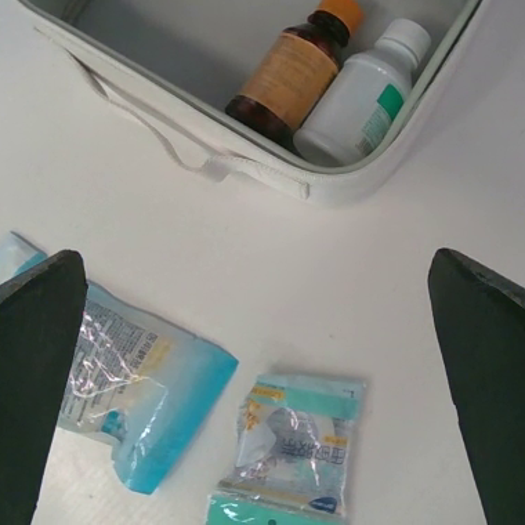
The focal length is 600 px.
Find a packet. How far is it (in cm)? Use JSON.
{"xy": [281, 489], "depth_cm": 33.3}
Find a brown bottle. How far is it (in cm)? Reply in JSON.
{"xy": [285, 89], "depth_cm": 34.7}
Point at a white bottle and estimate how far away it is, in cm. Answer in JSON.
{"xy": [350, 120], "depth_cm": 33.8}
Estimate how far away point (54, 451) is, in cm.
35.8
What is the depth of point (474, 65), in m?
0.39
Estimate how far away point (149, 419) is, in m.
0.34
